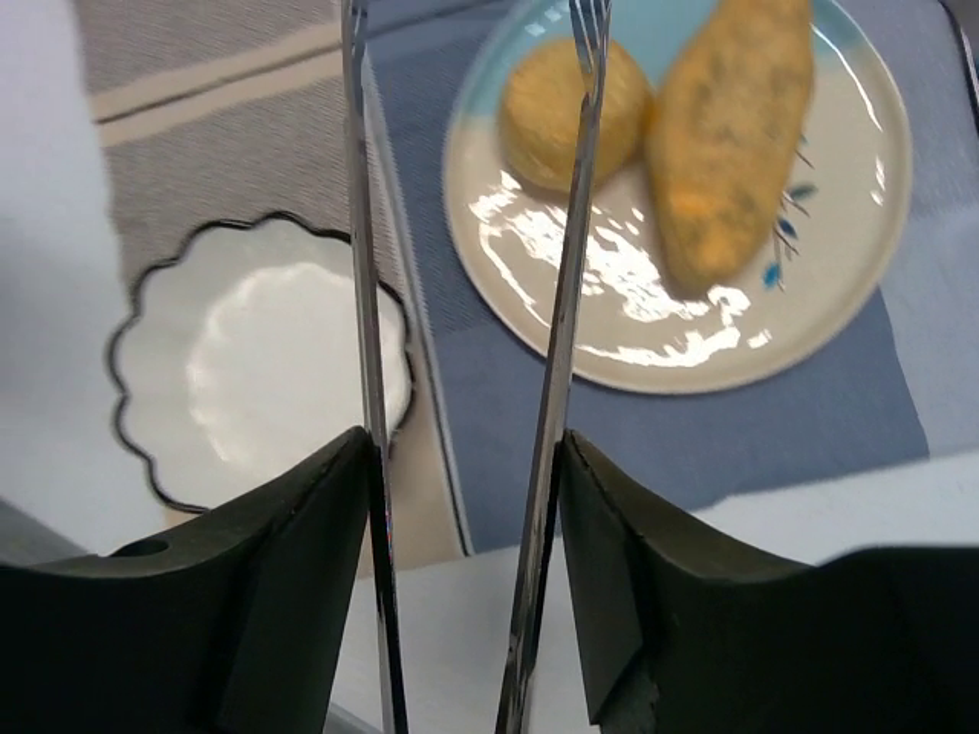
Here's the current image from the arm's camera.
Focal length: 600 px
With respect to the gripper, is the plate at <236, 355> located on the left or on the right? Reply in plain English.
My answer: left.
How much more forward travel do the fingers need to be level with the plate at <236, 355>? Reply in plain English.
Looks like 4.5 inches.
